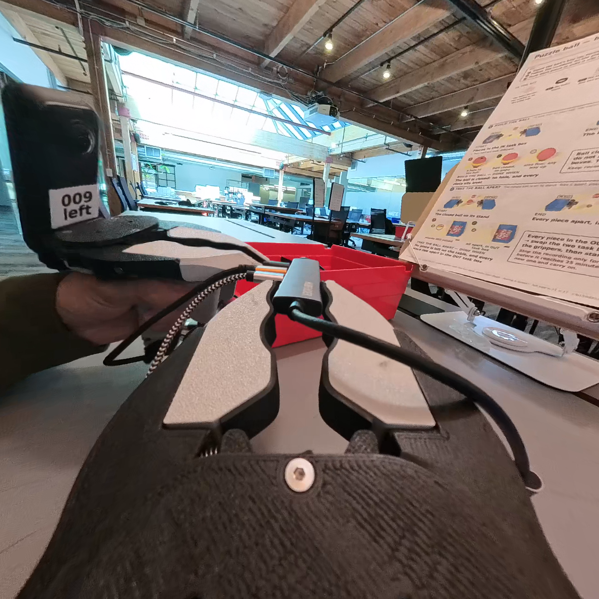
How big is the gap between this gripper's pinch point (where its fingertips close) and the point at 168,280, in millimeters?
101

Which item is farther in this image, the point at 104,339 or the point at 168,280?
the point at 104,339

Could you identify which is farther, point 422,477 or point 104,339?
point 104,339

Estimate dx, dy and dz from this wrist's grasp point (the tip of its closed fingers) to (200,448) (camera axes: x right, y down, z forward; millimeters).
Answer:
(-23, 42, -86)

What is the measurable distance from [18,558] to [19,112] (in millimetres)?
228

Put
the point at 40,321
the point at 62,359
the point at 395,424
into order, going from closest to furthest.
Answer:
the point at 395,424
the point at 40,321
the point at 62,359

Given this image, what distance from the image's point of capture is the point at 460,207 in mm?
404

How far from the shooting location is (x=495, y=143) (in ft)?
1.340

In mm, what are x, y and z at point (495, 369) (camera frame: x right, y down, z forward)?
(262, 93, 335)

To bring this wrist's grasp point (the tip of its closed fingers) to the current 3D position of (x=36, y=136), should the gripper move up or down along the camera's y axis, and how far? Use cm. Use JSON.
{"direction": "up", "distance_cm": 8.6}

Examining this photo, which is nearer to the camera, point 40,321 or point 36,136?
point 36,136

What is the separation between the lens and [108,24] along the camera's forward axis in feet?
11.654

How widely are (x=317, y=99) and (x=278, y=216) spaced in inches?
111.92

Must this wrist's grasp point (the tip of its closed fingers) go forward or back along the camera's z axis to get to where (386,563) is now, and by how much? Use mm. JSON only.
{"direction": "back", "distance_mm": 105}

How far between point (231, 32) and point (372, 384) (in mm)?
6036

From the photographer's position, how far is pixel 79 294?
186 millimetres

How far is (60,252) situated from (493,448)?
9.12 inches

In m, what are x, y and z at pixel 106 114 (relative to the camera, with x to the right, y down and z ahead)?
(-2.983, -2.858, 3.891)

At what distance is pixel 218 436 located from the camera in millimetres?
63

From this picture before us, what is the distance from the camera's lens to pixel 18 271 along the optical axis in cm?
244.9

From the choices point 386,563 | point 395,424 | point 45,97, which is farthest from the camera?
point 45,97

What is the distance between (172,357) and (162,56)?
5.863 meters

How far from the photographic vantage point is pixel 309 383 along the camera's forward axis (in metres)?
0.265

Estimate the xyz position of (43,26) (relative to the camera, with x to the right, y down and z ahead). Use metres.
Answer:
(-3.916, -4.173, 3.844)

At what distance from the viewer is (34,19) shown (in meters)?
3.741

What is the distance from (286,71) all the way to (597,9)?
4.222 m

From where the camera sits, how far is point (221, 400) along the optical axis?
68mm
